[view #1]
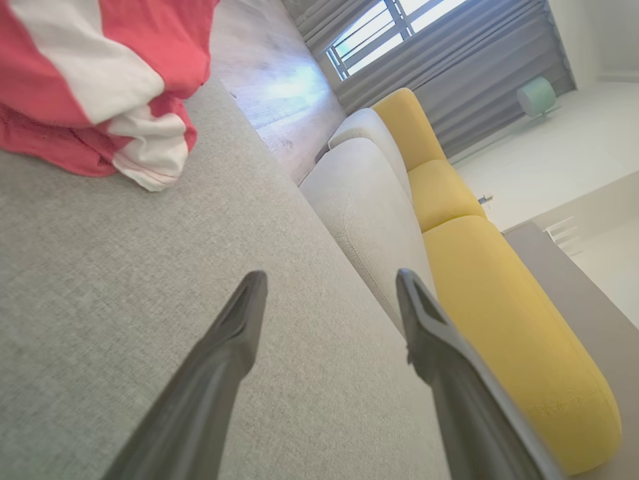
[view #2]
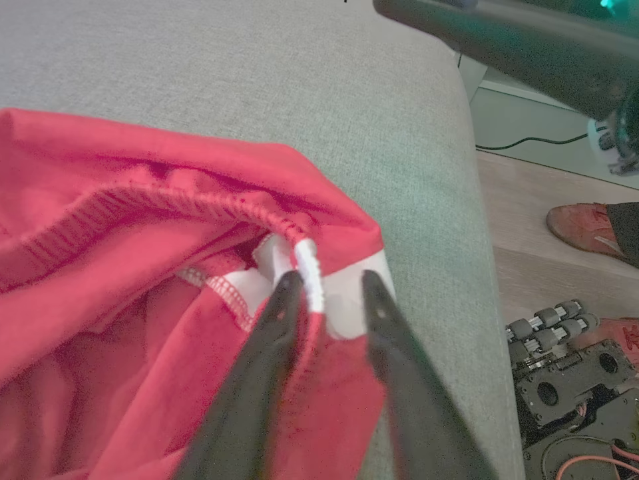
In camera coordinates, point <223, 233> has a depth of 0.4 ft.
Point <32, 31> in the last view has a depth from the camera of 0.8 ft.
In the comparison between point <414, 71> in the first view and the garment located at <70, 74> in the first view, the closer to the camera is the garment located at <70, 74> in the first view.
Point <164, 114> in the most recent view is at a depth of 0.7 ft.
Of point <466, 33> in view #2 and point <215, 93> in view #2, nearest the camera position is point <466, 33> in view #2.
